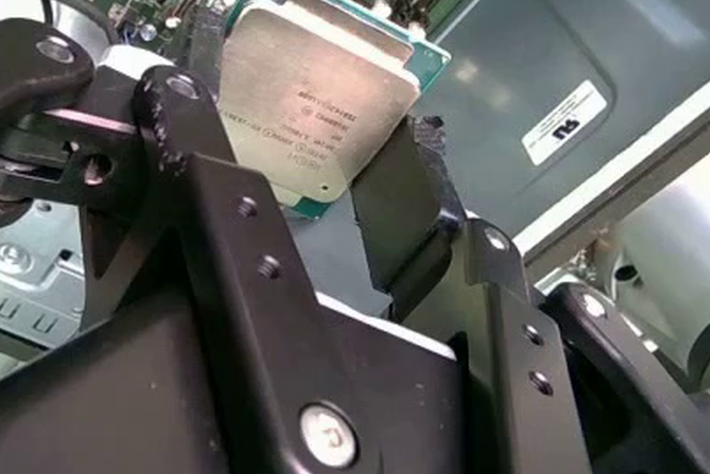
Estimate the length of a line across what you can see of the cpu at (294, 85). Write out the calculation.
Real span ≈ 4.1 cm
Endpoints: (224, 44), (386, 140)
Span in the image = √((386 − 224)² + (140 − 44)²) = 188 px
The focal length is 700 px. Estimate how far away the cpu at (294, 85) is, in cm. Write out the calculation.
Depth = focal length × real span / span in the image = 700 × 4.1 / 188 = 15.3 cm
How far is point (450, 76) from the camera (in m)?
0.305
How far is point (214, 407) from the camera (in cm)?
6.9
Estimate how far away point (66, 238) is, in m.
0.302
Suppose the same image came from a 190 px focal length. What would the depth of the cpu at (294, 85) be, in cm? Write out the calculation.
Depth = focal length × real span / span in the image = 190 × 4.1 / 188 = 4.1 cm
